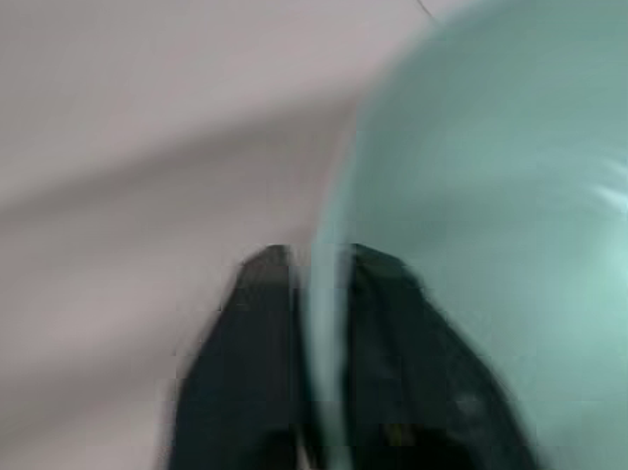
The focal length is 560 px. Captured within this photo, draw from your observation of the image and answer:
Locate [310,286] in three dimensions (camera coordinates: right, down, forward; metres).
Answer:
(-0.001, 0.007, 0.078)

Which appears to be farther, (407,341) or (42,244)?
(42,244)

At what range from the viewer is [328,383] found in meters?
0.069

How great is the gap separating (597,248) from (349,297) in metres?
0.086

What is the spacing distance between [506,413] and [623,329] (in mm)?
86

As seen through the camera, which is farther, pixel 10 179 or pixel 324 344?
pixel 10 179

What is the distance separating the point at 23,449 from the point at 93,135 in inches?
3.17

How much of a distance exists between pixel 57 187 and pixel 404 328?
109 millimetres

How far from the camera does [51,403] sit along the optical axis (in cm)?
12.2

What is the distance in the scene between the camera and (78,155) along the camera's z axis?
14.5cm

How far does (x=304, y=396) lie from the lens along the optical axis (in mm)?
66

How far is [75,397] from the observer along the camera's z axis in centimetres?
12.3

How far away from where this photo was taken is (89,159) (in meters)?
0.146

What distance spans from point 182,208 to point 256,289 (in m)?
0.079

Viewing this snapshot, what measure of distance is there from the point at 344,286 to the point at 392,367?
0.54 inches

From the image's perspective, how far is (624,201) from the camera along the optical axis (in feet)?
0.443

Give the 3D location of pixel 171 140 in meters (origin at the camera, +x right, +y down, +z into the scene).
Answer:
(-0.041, -0.027, 0.155)

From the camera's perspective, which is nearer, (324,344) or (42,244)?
(324,344)

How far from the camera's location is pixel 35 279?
131 millimetres

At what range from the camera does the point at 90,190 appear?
143mm

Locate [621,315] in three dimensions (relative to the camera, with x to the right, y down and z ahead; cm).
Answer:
(7.1, 1.8, 13.6)
